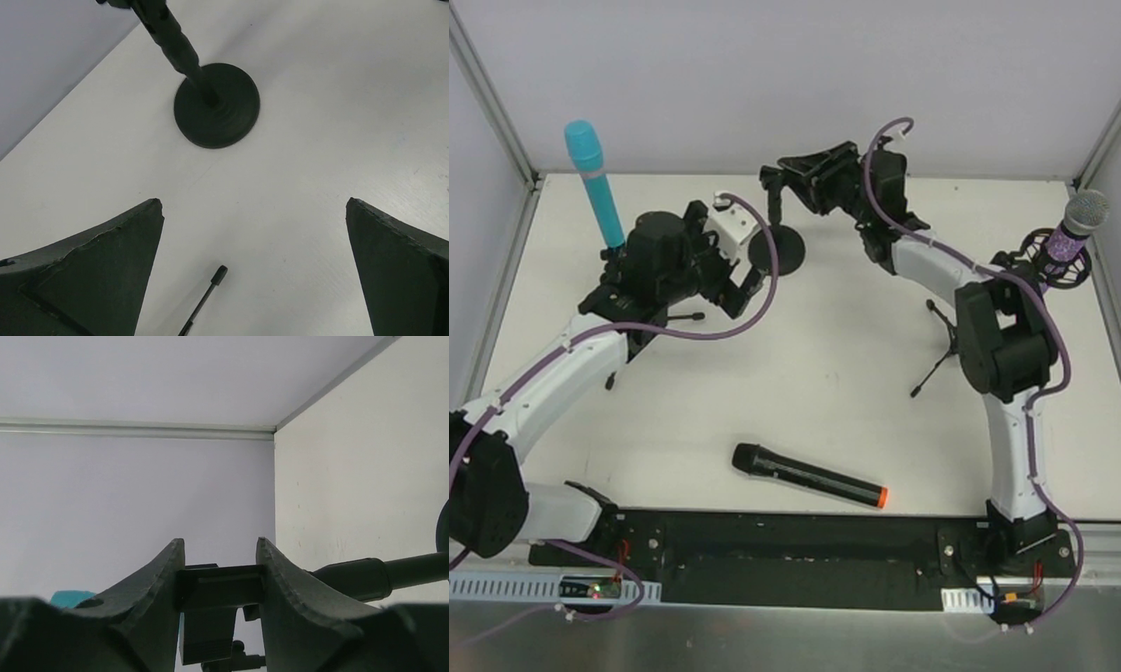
**how far do the fingers have to go forward to get to the thin rod located at x=201, y=304**
Only counting the approach direction, the thin rod located at x=201, y=304 is forward of the fingertip plane by 1.7 centimeters.

**How far away is the round-base stand located at x=216, y=104 from the hand's fingertips?**
Right now, the round-base stand located at x=216, y=104 is 25.9 centimeters from the gripper tips.

**Could you tell me how far to the left or right the thin rod located at x=201, y=304 is from the fingers?**
The arm's lateral step to align the jaws with the thin rod located at x=201, y=304 is 6.0 centimeters left.

